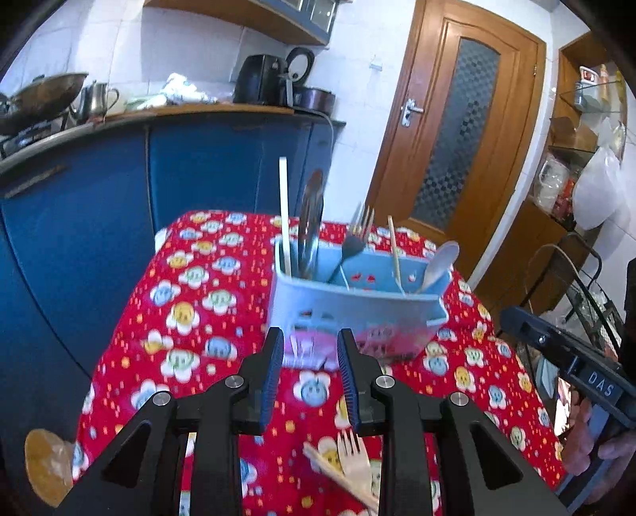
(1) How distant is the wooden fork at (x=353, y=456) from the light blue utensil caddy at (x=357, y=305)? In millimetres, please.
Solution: 138
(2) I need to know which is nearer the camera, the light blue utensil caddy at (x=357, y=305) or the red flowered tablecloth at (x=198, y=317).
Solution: light blue utensil caddy
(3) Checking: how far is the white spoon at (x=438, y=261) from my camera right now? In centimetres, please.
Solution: 25.0
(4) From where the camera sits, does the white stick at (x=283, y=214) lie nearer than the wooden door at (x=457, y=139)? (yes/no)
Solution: Yes.
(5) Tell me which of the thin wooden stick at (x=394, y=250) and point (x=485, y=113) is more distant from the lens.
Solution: point (x=485, y=113)
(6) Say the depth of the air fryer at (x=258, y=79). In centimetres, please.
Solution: 84.0
